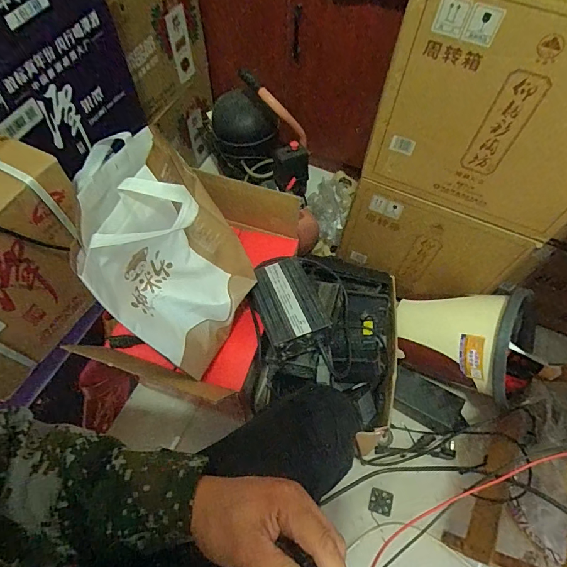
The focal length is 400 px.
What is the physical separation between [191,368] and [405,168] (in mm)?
546

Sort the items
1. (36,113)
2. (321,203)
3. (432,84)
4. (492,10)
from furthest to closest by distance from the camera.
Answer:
(321,203)
(36,113)
(432,84)
(492,10)

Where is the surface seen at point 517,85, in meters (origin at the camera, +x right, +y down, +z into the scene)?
(0.331, -0.280, 0.573)

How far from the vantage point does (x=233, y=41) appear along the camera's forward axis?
4.152ft

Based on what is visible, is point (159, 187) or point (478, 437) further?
point (478, 437)

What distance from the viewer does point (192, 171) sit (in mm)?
780

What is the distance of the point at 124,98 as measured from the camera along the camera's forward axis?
856 mm

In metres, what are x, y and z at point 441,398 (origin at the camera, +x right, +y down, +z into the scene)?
(0.386, 0.280, 0.960)

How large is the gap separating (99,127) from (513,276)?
101.4 cm

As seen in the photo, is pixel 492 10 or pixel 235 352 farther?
pixel 235 352

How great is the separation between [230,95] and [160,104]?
194 millimetres

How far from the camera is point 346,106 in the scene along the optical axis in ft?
4.096

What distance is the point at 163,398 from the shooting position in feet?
3.286

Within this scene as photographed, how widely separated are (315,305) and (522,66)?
1.527 feet

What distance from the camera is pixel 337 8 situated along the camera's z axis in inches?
39.26

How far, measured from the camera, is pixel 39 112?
0.709 m

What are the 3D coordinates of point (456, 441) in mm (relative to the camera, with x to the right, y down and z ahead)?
(415, 379, 937)

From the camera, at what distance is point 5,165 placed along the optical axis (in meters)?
0.552

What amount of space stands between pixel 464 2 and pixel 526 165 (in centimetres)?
27.4

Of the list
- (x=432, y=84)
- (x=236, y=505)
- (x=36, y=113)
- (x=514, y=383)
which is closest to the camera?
(x=236, y=505)

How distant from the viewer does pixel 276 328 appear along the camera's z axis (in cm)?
72.0

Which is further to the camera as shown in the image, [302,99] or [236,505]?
[302,99]

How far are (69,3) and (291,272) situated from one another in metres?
0.618
